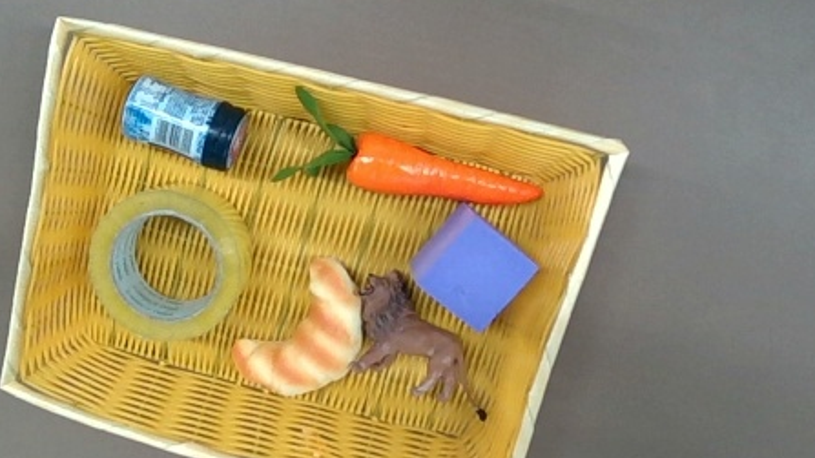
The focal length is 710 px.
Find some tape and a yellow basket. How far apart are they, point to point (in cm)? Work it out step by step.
Tape: at (146, 311), depth ≈ 51.7 cm
Yellow basket: at (360, 438), depth ≈ 54.8 cm
Gap across the image ≈ 18.7 cm
Depth gap = 54.8 - 51.7 = 3.1 cm
Total distance = √(gap across the image² + depth gap²) = √(18.7² + 3.1²) = 19.0 cm
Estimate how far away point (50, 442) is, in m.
0.594
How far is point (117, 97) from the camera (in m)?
0.522
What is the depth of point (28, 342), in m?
0.524
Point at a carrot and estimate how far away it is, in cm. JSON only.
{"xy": [389, 165], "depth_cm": 49.7}
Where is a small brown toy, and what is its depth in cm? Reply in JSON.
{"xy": [392, 323], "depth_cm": 52.3}
